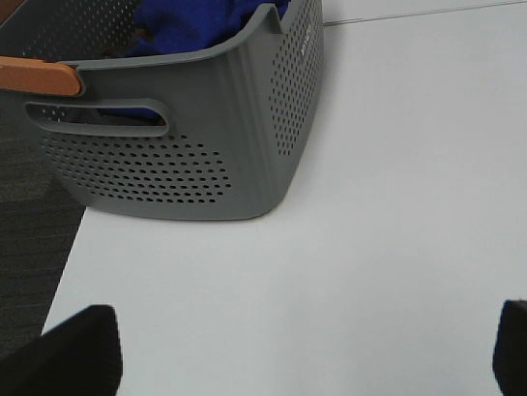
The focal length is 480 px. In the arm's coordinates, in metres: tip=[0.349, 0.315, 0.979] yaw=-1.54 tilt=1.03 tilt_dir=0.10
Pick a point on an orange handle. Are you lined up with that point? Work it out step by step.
Orange handle: at (35, 75)
Going straight down, the gripper lands: below the image
Gap right in the image ≈ -0.195 m
Gap up in the image ≈ 0.231 m
Image right, in the arm's axes = (cos(yaw), sin(yaw)) = (cos(-1.54), sin(-1.54)) = (0.031, -1.000)
Image up, in the arm's axes = (-sin(yaw), cos(yaw)) = (1.000, 0.031)
Move = gap right × image right + gap up × image up = -0.195 × (0.031, -1.000) + 0.231 × (1.000, 0.031) = (0.225, 0.202) m
Goal = tip + move = (0.349, 0.315) + (0.225, 0.202) = (0.574, 0.517) m
Distance to move = √(0.225² + 0.202²) = 0.302 m
Lined up (within 0.02 m)? 0.302 ≥ 0.02, so no
